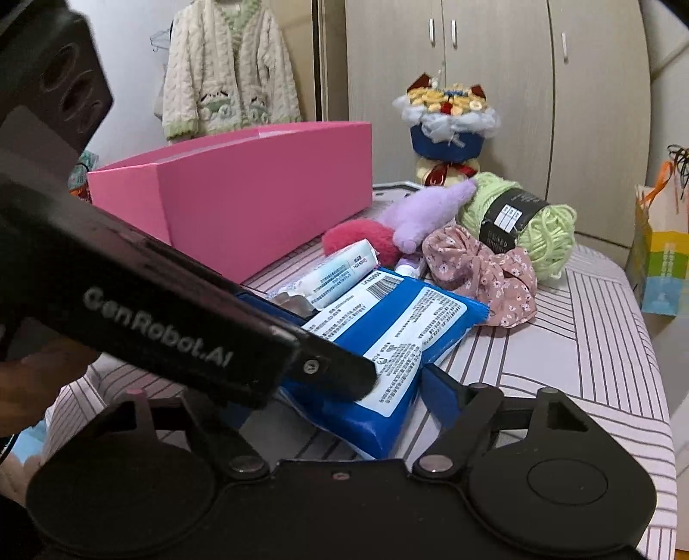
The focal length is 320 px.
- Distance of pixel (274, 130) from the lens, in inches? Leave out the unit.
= 17.0
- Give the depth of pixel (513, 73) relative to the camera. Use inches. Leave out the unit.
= 26.6
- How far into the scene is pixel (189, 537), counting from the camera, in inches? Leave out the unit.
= 1.4
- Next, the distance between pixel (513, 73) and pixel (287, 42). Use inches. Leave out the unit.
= 36.4
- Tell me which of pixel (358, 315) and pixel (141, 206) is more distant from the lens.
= pixel (141, 206)
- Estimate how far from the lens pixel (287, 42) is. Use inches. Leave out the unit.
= 40.5
